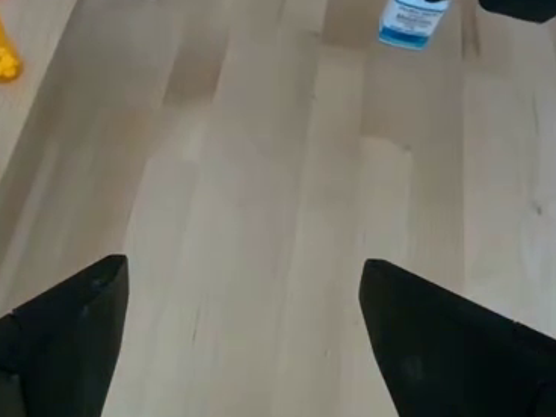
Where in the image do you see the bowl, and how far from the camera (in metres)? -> I can't see the bowl here.
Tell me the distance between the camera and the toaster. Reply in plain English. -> No toaster in view, so I can't say.
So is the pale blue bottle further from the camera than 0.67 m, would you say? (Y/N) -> N
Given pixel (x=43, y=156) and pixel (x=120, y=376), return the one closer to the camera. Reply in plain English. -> Going with pixel (x=120, y=376).
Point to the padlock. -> I can't tell, because I don't see any padlock.
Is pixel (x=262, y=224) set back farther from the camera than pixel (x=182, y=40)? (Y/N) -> N
